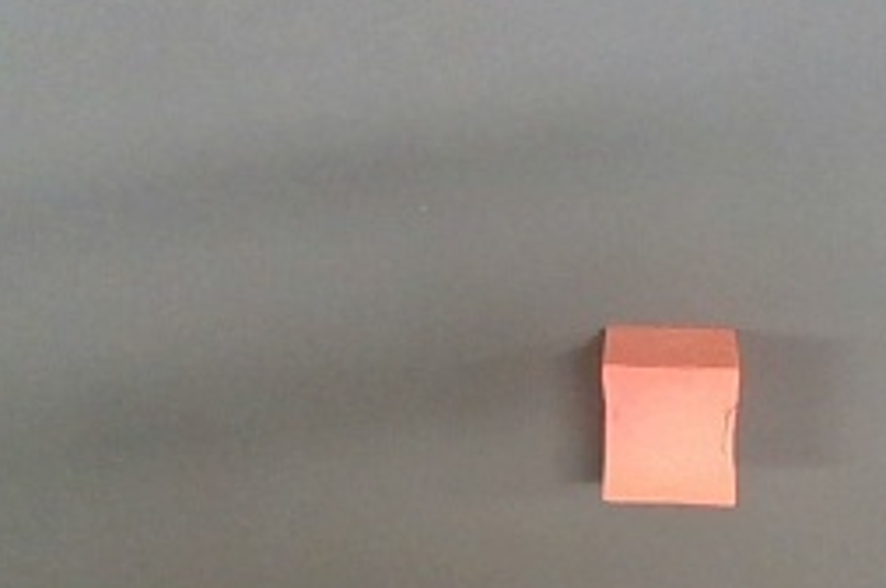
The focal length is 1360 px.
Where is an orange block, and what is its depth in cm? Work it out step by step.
Location: (670, 376)
Edges: (670, 330), (670, 502)
Span in pixels = 502 - 330 = 172 px
Real span ~ 7.7 cm
Distance from the camera = focal length * real span / span in pixels = 1360 * 7.7 / 172 = 60.9 cm
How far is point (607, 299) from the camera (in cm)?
64.6
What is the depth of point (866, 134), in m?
0.63
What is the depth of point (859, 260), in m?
0.64
